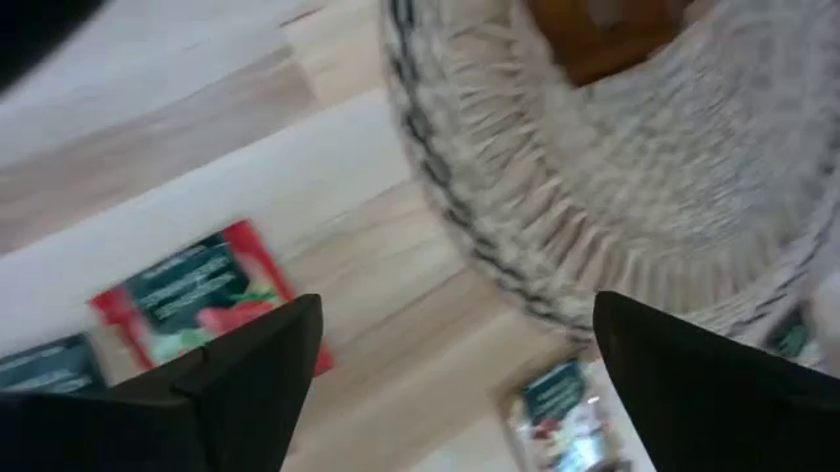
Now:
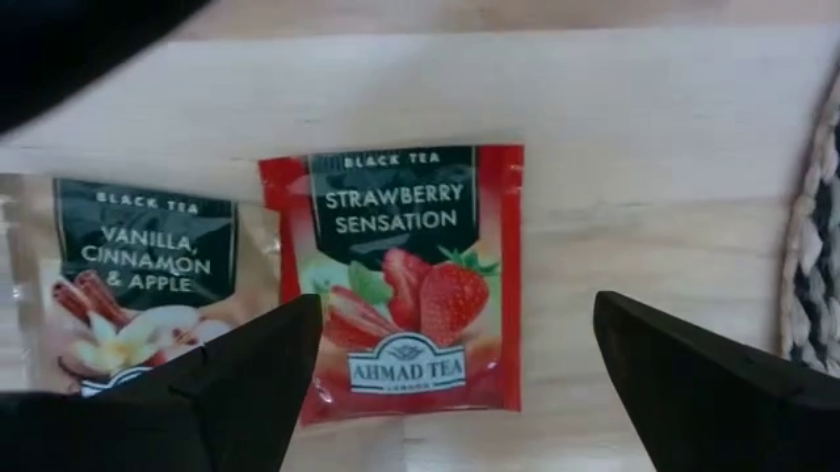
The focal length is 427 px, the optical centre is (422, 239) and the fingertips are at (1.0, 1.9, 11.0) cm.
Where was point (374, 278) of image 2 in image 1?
[198, 333]
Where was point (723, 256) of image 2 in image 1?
[402, 221]
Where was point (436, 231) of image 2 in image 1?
[223, 287]
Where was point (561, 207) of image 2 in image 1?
[291, 240]
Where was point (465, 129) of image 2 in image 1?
[209, 225]
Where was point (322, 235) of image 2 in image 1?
[153, 324]
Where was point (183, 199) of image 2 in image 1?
[48, 347]
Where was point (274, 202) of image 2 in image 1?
[113, 319]
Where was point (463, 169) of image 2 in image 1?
[221, 246]
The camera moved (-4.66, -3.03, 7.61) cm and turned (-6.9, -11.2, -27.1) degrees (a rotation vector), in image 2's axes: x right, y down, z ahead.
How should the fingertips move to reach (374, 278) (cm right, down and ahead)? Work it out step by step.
Same point in image 1: (198, 333)
Lens distortion: small
With the camera's turn undone = (198, 333) rotated by (6.9, 11.2, 27.1) degrees = (289, 193)
Parallax in x = 289 − 374 = -85 px
Pixels from centre = 289 − 422 = -133 px
Depth = (focal length × move right − pixels from centre × move ahead) ÷ parallax = (427 × (-4.66) − (-133) × 7.61) ÷ (-85) = (-1989.82 − (-1012.13)) ÷ (-85) = -977.69 ÷ (-85) = 11.5 cm
Right of the camera = (x − centre x) × depth ÷ focal length = (374 − 422) × 11.5 ÷ 427 = -1.3 cm
Down from the camera = (y − centre y) × depth ÷ focal length = (278 − 239) × 11.5 ÷ 427 = 1.1 cm
Offset = (right, down, depth) − fingertips = (-1.3, 1.1, 11.5) − (1.0, 1.9, 11.0) = (-2.3, -0.8, 0.5) cm
Would closing now pinch that exact spot? maybe
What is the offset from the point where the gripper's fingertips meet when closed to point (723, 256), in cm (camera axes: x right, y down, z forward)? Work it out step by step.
Same point in image 1: (402, 221)
Lens distortion: small
With the camera's turn undone = (402, 221) rotated by (6.9, 11.2, 27.1) degrees = (506, 183)
Parallax in x = 506 − 723 = -217 px
Pixels from centre = 506 − 422 = 84 px
Depth = (focal length × move right − pixels from centre × move ahead) ÷ parallax = (427 × (-4.66) − 84 × 7.61) ÷ (-217) = (-1989.82 − 639.24) ÷ (-217) = -2629.06 ÷ (-217) = 12.1 cm
Right of the camera ≈ 8.7 cm
Down from the camera ≈ 0.5 cm
Offset = (right, down, depth) − fingertips = (8.7, 0.5, 12.1) − (1.0, 1.9, 11.0) = (7.7, -1.4, 1.1) cm
Would closing now pinch that exact spot? no
